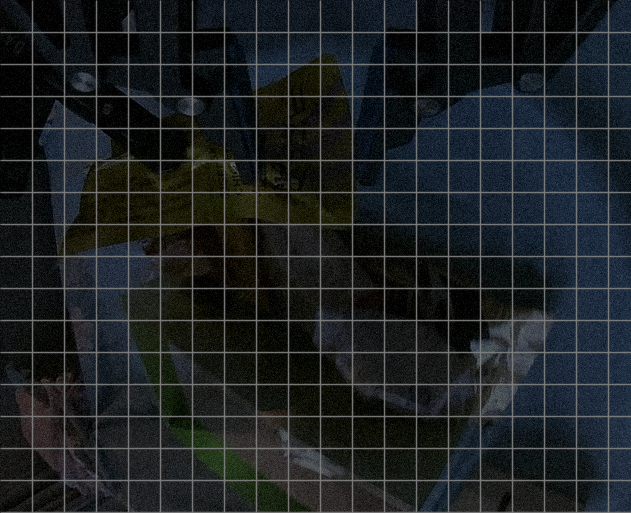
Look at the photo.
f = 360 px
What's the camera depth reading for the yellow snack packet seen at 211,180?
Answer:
0.138 meters
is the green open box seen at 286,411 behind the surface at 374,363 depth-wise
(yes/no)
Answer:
Yes
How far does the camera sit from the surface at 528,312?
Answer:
0.129 meters
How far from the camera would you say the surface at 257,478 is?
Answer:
0.319 meters
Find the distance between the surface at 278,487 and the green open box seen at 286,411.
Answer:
0.199 meters
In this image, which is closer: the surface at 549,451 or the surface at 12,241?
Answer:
The surface at 549,451
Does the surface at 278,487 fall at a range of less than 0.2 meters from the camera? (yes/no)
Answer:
No
